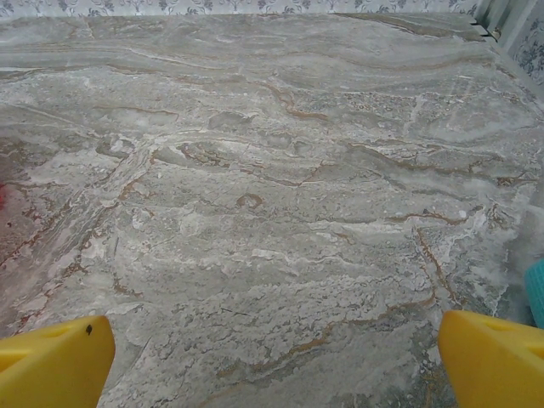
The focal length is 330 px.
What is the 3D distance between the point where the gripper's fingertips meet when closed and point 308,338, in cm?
6.1

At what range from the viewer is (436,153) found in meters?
0.223

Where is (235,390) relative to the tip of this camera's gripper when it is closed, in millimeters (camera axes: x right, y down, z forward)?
(-16, 40, 41)

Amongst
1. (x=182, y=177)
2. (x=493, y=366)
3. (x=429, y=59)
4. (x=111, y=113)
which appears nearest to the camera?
(x=493, y=366)

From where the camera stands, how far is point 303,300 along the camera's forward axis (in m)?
0.158

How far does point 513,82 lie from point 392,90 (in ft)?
0.352

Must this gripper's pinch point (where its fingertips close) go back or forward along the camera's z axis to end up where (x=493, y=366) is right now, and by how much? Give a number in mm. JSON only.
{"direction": "back", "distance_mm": 21}

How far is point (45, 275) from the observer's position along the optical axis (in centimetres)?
16.5

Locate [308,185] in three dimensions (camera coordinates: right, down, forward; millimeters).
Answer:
(22, -11, 204)

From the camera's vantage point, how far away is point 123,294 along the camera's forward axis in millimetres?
159

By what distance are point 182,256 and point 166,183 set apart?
5.4 cm

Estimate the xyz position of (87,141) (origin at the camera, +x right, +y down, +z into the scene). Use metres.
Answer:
(-0.129, -0.044, 0.229)

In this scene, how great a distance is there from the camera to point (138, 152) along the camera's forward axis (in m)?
0.221

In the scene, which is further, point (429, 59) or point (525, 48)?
point (525, 48)

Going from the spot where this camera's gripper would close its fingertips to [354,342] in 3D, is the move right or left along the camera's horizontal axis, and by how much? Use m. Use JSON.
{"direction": "right", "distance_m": 0.035}

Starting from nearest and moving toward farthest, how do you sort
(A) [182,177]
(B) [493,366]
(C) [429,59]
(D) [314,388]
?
1. (B) [493,366]
2. (D) [314,388]
3. (A) [182,177]
4. (C) [429,59]

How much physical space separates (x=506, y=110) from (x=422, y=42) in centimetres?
11.4

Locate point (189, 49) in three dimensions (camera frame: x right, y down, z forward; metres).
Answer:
(-0.078, -0.145, 0.310)

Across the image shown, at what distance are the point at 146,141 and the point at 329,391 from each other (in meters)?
0.189

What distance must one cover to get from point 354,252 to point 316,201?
3.9cm

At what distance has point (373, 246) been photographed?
177mm

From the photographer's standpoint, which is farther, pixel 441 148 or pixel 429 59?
pixel 429 59

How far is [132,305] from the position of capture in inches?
6.14

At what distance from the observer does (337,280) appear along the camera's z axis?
165 millimetres

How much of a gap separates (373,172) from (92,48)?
0.937ft

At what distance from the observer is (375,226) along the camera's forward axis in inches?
7.28
